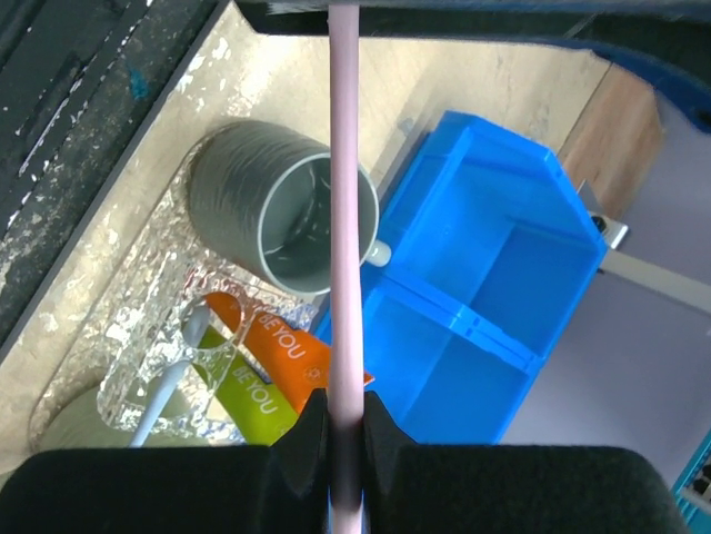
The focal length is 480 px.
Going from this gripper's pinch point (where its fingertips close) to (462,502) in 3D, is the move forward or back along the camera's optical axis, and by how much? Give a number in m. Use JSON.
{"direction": "back", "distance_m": 0.108}

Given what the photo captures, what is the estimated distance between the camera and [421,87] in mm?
423

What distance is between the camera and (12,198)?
261 millimetres

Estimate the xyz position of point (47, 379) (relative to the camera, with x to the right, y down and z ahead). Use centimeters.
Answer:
(-20.0, 7.3, 30.8)

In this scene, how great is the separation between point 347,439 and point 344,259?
0.04m

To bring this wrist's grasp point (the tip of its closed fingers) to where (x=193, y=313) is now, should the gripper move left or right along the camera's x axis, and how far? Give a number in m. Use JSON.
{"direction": "left", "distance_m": 0.087}

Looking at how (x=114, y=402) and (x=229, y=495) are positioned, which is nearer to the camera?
(x=229, y=495)

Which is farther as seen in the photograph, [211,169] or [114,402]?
[211,169]

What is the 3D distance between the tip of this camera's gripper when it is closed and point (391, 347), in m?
0.38

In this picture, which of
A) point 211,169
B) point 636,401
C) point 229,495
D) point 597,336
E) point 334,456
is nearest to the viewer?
point 229,495

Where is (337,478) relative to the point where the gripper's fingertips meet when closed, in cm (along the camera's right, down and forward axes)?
(-0.1, 0.7, -4.5)

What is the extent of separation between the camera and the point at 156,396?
264 millimetres

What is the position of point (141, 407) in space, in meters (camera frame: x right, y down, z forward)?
(-0.117, 0.077, 0.262)

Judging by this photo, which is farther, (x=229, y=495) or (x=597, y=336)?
(x=597, y=336)

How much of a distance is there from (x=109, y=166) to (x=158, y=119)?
0.135 ft

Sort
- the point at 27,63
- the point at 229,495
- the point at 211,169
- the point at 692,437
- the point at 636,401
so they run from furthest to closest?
the point at 636,401 → the point at 692,437 → the point at 211,169 → the point at 27,63 → the point at 229,495

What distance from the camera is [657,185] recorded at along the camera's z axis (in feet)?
2.61

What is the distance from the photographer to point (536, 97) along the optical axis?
21.03 inches

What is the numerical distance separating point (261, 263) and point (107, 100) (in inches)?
5.16

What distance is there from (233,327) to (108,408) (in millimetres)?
80

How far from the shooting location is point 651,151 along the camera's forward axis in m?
0.76

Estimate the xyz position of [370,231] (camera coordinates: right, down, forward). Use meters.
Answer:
(0.010, -0.023, 0.321)

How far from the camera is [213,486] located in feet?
0.11

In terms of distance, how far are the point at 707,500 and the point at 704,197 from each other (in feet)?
2.94

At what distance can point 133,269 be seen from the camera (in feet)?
1.04

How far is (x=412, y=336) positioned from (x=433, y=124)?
8.96 inches

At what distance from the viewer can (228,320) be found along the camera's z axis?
0.923 feet
